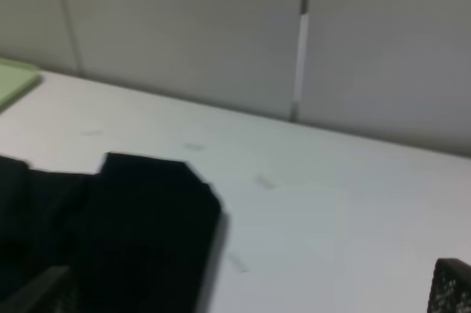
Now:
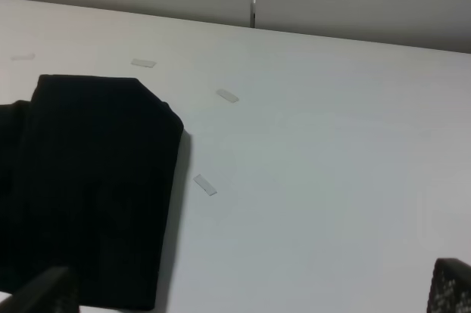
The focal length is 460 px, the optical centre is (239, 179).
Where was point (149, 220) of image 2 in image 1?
[185, 290]
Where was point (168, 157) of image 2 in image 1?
[207, 234]
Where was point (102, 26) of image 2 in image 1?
[161, 112]
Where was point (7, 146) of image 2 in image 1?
[72, 212]
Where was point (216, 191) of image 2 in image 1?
[247, 269]
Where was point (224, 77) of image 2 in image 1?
[263, 165]
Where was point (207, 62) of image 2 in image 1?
[249, 150]
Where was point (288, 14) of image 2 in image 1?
[325, 113]
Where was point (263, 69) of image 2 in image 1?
[298, 160]
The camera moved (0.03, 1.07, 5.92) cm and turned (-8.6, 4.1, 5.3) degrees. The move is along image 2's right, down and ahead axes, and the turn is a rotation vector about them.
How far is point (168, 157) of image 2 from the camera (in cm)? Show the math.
Match in image 1: (207, 234)
Lens distortion: small
With the camera's turn undone = (207, 234) rotated by (8.6, -4.1, -5.3) degrees = (176, 169)
Disparity in y = 169 − 157 = 12 px
Pixels from centre = 169 − 179 = -10 px
Depth = (focal length × move down − pixels from centre × move ahead) ÷ disparity = (460 × 1.07 − (-10) × 5.92) ÷ 12 = (492.2 − (-59.2)) ÷ 12 = 551.4 ÷ 12 = 45.9 cm
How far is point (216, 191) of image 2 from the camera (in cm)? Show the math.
Match in image 1: (247, 269)
Lens distortion: small
With the camera's turn undone = (247, 269) rotated by (8.6, -4.1, -5.3) degrees = (219, 199)
Disparity in y = 199 − 191 = 8 px, too small to triangulate
Depth ≈ 45.4 cm
